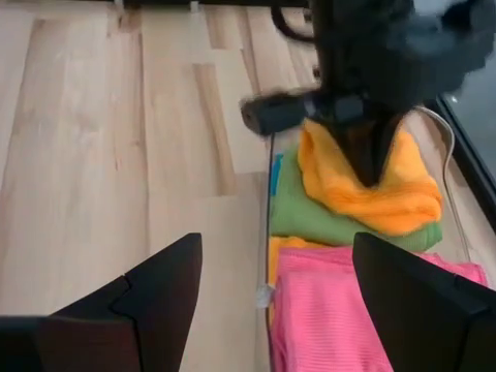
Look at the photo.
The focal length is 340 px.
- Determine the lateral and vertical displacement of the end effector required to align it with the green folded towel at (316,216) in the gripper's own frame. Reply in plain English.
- Aligning the claw with the green folded towel at (316,216) in the end effector's frame takes 4.5 cm right and 6.8 cm down.
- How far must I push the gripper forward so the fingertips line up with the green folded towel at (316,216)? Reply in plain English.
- Moving straight along its axis, the tool tip reaches the level of the green folded towel at (316,216) after 16.5 cm.
